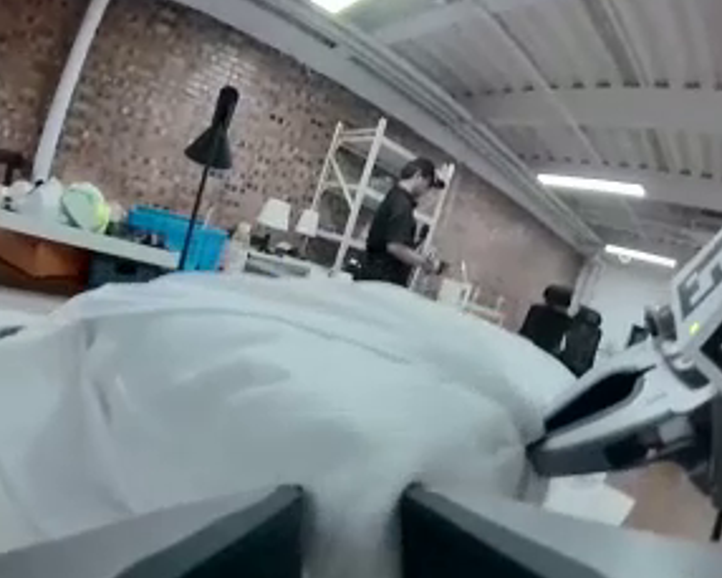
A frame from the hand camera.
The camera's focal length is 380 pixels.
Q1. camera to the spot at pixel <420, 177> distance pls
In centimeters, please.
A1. 240.2

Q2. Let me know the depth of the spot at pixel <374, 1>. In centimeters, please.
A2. 268.2

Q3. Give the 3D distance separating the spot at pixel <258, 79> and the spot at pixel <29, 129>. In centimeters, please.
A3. 174.7

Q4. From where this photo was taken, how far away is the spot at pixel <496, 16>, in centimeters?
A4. 246.7

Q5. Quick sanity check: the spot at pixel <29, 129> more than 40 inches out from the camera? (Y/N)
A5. Y

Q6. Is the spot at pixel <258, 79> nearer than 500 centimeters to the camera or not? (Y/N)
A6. Y

